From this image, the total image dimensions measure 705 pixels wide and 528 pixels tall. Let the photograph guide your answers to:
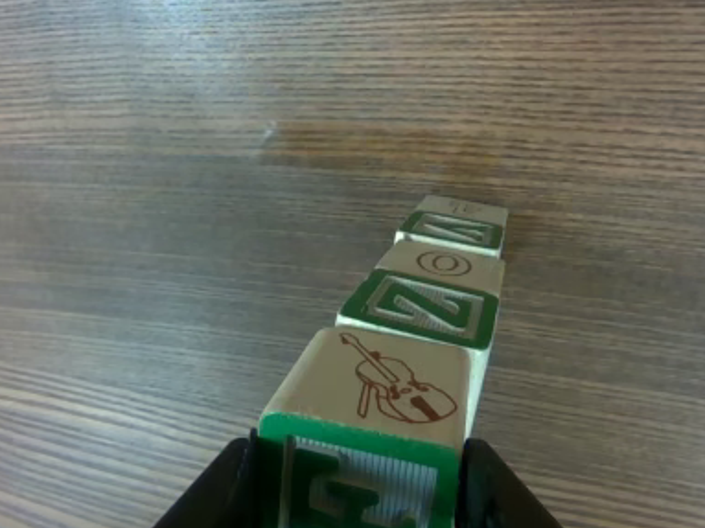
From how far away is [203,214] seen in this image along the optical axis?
0.260 metres

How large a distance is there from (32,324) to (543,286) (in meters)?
0.254

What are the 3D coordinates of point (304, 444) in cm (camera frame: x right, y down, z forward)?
(-0.7, 2.6, 8.8)

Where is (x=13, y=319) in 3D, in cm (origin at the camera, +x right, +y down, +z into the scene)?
(-17.7, 2.9, 31.3)

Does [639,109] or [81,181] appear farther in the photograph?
[81,181]

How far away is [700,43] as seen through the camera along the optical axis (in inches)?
7.32

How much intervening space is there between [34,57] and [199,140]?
0.088 meters

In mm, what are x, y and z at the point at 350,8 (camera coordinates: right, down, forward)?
(-1, -94, 216)

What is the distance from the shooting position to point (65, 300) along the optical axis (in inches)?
11.75

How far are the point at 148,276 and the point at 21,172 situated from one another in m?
0.080

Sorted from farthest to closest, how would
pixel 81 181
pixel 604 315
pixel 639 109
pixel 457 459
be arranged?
pixel 81 181 > pixel 604 315 > pixel 639 109 > pixel 457 459

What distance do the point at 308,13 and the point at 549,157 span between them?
0.104 metres

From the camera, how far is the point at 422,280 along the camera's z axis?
13.9 centimetres

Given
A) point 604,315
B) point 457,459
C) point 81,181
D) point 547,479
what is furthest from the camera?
point 81,181

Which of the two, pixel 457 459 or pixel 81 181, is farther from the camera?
pixel 81 181

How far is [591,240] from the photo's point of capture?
21.4cm

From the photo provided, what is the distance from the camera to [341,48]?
0.726 ft

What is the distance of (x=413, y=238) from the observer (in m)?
0.169

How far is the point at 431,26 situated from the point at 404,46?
0.012 m

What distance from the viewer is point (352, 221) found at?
24.0 cm

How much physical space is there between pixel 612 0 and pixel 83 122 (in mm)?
219

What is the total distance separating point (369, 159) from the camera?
0.231m
